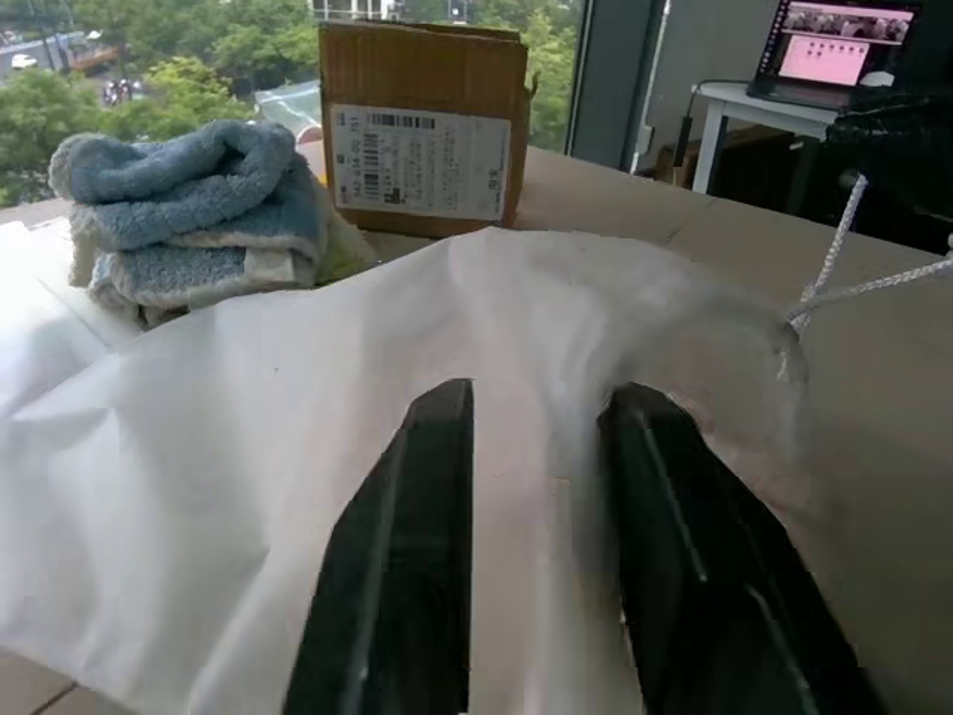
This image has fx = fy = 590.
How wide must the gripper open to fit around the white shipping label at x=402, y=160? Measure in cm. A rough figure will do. In reality, the white shipping label at x=402, y=160 is 7 cm wide.
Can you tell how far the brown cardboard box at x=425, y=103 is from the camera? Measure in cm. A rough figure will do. The distance between the lens and the brown cardboard box at x=425, y=103 is 38 cm.
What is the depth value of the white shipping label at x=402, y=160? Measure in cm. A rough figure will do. Seen from the camera, the white shipping label at x=402, y=160 lies at a depth of 40 cm.
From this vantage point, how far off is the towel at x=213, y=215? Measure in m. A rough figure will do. Along the camera's viewing axis, the towel at x=213, y=215 is 0.30 m out.
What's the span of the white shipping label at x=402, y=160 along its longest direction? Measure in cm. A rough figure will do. The longest visible dimension of the white shipping label at x=402, y=160 is 12 cm.
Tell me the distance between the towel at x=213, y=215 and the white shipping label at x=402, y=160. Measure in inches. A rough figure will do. The towel at x=213, y=215 and the white shipping label at x=402, y=160 are 6 in apart.
